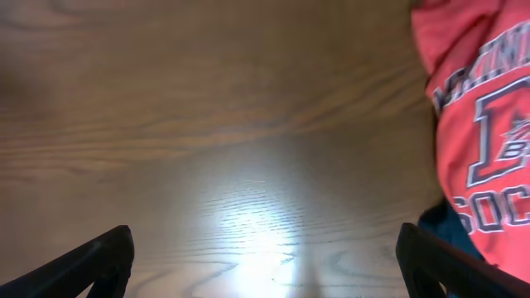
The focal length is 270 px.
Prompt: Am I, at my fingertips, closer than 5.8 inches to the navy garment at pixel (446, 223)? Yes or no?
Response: no

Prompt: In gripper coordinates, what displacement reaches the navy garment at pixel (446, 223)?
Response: 23.0 centimetres to the right, then 15.4 centimetres down, then 19.5 centimetres forward

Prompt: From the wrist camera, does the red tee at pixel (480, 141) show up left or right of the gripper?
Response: right

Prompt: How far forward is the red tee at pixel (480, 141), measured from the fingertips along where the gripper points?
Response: 21.0 centimetres

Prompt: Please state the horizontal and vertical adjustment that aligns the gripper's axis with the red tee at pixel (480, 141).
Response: 24.8 centimetres to the right, then 4.8 centimetres down

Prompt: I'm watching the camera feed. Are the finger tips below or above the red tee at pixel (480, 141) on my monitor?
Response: below

